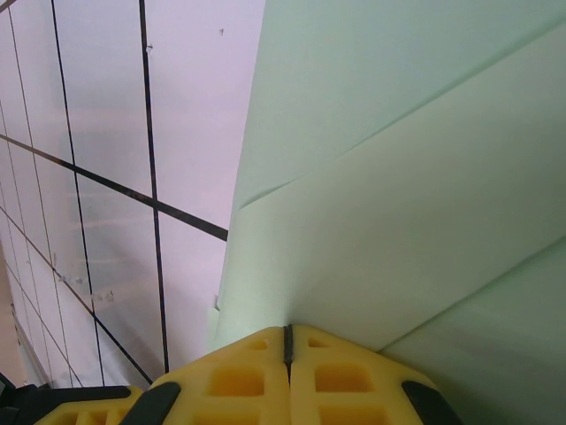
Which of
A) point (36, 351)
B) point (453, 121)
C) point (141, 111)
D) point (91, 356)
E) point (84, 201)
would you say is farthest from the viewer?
point (36, 351)

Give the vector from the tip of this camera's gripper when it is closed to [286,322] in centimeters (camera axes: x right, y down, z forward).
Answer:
(-0.1, -0.5, 0.3)

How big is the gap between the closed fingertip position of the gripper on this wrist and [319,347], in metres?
0.017

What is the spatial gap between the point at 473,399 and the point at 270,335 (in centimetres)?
4.3

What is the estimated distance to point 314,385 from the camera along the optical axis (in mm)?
62

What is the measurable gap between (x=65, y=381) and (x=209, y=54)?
1.300 feet

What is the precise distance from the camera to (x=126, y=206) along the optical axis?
16.0cm

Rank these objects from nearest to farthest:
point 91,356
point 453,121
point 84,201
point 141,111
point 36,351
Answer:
point 453,121 < point 141,111 < point 84,201 < point 91,356 < point 36,351

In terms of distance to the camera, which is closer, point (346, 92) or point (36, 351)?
point (346, 92)

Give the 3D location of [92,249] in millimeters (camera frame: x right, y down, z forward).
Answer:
(-114, 20, 208)

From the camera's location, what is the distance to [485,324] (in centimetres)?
5.9

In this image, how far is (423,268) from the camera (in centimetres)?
6.5

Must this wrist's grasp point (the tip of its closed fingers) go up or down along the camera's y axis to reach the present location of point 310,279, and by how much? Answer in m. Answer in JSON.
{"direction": "up", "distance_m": 0.019}

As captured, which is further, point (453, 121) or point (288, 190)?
point (288, 190)

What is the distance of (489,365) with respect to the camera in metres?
0.060

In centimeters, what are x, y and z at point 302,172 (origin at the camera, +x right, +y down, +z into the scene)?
(0.5, -1.0, 8.1)

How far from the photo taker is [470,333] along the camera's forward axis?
6.1cm

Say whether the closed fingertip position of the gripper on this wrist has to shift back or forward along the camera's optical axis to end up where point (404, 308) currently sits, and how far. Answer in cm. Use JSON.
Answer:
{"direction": "back", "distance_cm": 2.4}

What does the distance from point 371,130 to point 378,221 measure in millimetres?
18

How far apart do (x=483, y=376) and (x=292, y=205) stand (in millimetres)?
51

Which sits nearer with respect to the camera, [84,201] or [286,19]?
[286,19]

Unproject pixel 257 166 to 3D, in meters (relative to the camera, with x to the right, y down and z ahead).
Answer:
(-0.007, -0.013, 0.092)

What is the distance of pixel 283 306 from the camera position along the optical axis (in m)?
0.095

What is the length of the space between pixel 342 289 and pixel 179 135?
7.4 centimetres

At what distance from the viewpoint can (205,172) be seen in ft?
0.359

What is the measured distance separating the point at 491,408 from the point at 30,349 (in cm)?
63.1

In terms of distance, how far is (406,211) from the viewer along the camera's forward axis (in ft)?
0.213
